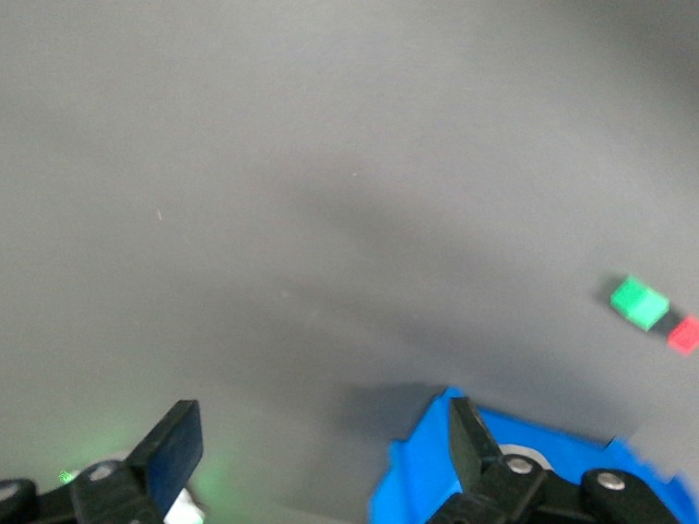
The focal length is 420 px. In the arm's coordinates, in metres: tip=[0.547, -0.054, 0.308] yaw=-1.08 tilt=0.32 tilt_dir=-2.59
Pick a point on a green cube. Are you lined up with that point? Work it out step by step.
Green cube: pixel (639, 302)
Where the gripper would land: (336, 210)
Offset right in the picture: about 0.335 m
Offset up in the picture: about -0.108 m
Picture right, in the arm's axes = (cos(yaw), sin(yaw)) = (cos(-1.08), sin(-1.08)) = (0.471, -0.882)
Picture up, in the arm's axes = (-sin(yaw), cos(yaw)) = (0.882, 0.471)
Move = offset right * picture right + offset up * picture up = 0.335 * (0.471, -0.882) + (-0.108) * (0.882, 0.471) = (0.063, -0.346) m
New position = tip + move = (0.547, -0.054) + (0.063, -0.346) = (0.610, -0.400) m
Length of the move = sqrt(0.063^2 + (-0.346)^2) = 0.352 m
Lined up (within 0.02 m)? 0.352 >= 0.02, so no
